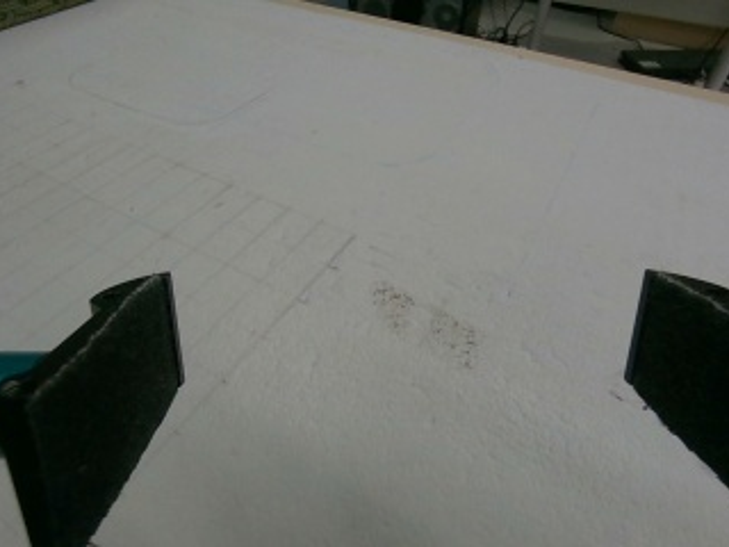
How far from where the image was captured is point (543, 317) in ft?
0.68

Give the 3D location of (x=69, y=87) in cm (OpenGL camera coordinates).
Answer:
(-21.1, 13.3, -34.6)

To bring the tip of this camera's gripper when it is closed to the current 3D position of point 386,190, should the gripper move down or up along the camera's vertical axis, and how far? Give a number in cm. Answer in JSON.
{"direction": "up", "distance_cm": 5.1}

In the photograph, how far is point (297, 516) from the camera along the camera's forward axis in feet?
0.49

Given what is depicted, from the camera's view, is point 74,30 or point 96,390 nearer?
point 96,390

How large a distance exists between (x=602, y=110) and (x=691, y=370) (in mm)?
310

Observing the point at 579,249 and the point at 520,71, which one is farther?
the point at 520,71

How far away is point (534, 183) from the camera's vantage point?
27.7 centimetres

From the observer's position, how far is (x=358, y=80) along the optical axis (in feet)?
1.19

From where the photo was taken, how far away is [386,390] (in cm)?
18.1

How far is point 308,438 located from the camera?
167 millimetres

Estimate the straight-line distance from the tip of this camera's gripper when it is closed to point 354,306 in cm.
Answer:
9.7

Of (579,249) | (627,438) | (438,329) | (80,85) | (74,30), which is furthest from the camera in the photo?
(74,30)

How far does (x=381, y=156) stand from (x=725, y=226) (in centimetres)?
18.3

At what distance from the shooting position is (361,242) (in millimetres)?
237

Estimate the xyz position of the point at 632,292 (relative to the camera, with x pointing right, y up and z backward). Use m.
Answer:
(0.117, -0.008, -0.220)

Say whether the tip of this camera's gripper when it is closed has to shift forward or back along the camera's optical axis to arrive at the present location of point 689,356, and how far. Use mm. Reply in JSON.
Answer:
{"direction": "back", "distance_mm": 31}

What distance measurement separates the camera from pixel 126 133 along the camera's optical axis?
30.3 centimetres

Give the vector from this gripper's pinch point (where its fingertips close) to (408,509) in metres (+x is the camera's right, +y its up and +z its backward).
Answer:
(0.008, -0.066, -0.039)

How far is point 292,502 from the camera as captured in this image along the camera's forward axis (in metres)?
0.15

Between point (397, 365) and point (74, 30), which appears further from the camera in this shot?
point (74, 30)

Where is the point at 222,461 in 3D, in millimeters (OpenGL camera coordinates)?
(-46, -61, -160)

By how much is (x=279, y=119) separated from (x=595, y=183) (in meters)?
0.20

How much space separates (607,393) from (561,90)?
256 mm

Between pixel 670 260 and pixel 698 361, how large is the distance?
0.595 ft

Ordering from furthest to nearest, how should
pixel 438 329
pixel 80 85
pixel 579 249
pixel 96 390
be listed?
pixel 80 85, pixel 579 249, pixel 438 329, pixel 96 390

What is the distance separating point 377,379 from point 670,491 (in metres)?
0.10
